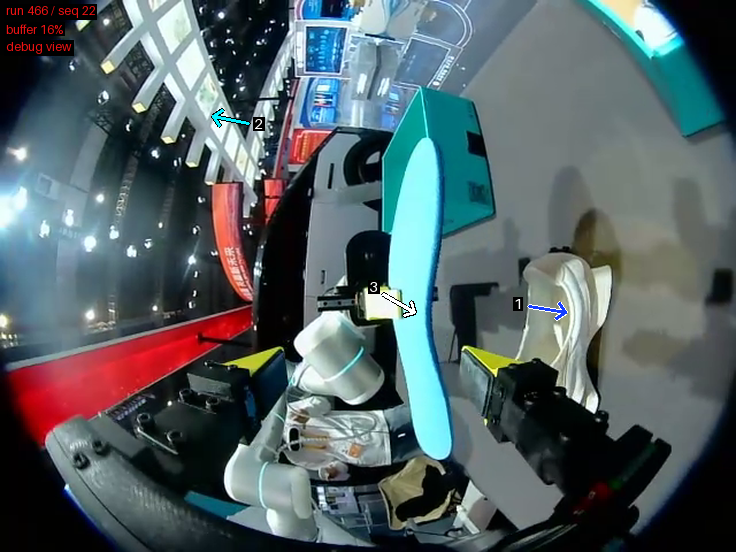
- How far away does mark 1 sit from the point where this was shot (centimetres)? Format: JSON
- {"estimate_cm": 23.2}
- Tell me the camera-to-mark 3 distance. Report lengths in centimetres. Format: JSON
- {"estimate_cm": 15.5}
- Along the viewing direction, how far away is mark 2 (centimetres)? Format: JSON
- {"estimate_cm": 487.3}
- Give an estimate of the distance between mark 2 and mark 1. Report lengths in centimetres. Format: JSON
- {"estimate_cm": 791.7}
